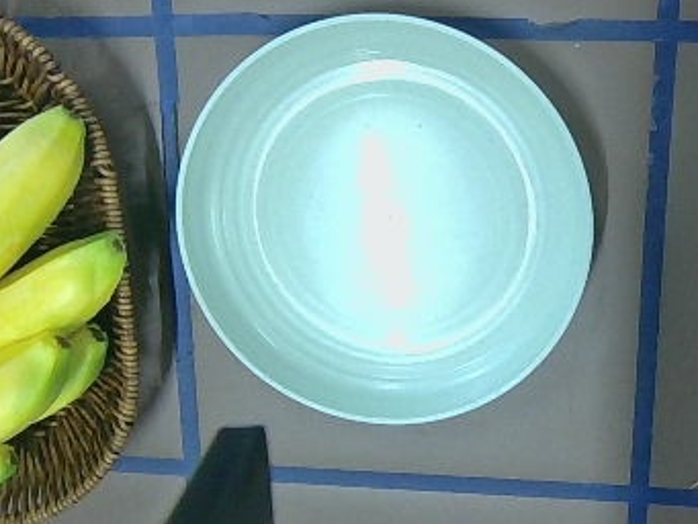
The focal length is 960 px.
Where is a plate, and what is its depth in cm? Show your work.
Pixel: (385, 205)
Endpoints: (177, 219), (592, 219)
Size in pixels = 592 - 177 = 415 px
Real size ~ 19.7 cm
Distance = focal length * real size / size in pixels = 960 * 19.7 / 415 = 45.6 cm
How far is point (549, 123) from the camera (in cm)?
43.5
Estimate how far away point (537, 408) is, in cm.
49.0
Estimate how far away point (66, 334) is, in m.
0.440
